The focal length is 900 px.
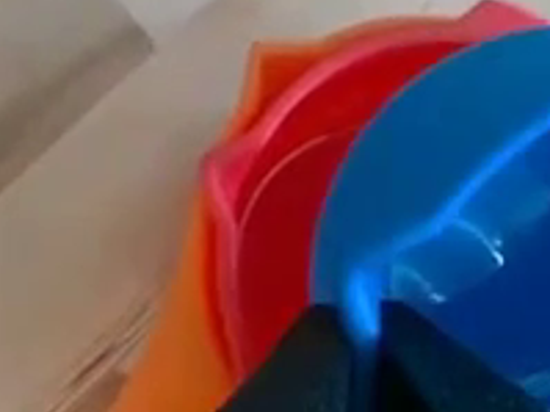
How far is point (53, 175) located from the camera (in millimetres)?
195

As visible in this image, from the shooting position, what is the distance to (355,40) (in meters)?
0.15

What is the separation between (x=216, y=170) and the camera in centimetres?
14.6

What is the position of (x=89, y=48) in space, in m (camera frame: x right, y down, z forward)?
(-0.041, -0.035, 0.199)

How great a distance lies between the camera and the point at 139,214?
19.9 centimetres

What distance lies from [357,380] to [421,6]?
148 millimetres

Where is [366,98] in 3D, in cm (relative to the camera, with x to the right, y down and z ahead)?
(1.6, -1.9, 15.9)

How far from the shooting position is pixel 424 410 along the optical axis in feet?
0.25

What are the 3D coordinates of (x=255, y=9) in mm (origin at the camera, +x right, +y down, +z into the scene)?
(-5, -46, 209)

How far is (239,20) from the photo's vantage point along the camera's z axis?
0.21 metres

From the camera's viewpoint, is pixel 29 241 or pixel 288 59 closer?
pixel 288 59

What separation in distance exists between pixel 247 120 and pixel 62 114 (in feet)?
0.21

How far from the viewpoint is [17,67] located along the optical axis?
195 mm

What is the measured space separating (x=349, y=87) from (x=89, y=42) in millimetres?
71

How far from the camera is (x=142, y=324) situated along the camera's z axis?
197 mm

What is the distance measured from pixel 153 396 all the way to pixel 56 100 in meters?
0.08

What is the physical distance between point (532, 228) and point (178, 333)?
6.1 centimetres

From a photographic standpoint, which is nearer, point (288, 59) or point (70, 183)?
point (288, 59)

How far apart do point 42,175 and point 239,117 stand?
0.06 meters

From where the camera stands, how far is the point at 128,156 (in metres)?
0.20
